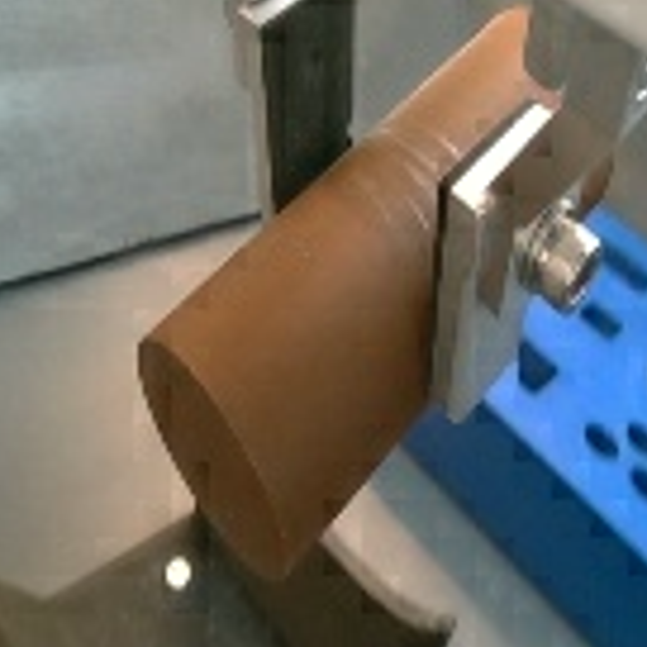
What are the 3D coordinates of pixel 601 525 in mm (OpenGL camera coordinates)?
(124, -68, -321)

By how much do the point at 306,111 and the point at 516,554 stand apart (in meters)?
0.26

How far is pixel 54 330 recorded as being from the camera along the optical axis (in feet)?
1.26

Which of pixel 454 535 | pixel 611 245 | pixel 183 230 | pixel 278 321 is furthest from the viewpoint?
pixel 611 245

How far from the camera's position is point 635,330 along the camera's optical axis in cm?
43.2

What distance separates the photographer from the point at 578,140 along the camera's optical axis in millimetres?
112

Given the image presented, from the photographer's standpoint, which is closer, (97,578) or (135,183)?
(97,578)

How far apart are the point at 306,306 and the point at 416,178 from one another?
3.0 cm

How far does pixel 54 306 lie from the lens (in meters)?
0.40

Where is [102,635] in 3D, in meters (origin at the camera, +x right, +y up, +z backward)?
(-0.083, -0.088, -0.274)

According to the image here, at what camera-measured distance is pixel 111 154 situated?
44.0 centimetres

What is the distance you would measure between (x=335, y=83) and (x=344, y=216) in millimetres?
25

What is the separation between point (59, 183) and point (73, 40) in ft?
0.21

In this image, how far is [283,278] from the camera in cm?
12.7

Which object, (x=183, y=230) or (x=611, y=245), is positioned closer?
(x=183, y=230)

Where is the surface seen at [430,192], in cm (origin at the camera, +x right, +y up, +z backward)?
(2.0, 1.8, -13.8)

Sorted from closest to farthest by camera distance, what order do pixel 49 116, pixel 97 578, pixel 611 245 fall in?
pixel 97 578 → pixel 49 116 → pixel 611 245

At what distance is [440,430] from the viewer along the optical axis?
0.37m

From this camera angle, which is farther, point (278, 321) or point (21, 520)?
point (21, 520)

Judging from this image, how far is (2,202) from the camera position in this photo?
396 millimetres

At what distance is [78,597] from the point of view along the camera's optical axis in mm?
282

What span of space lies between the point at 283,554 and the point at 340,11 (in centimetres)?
7.6

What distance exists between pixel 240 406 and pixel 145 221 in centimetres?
34.6
